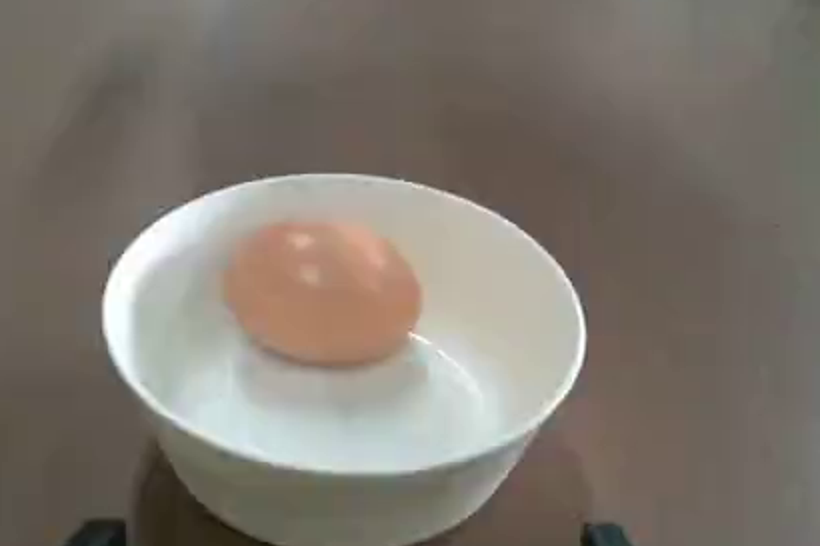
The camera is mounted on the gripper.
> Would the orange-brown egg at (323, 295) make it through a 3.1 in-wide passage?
Yes.
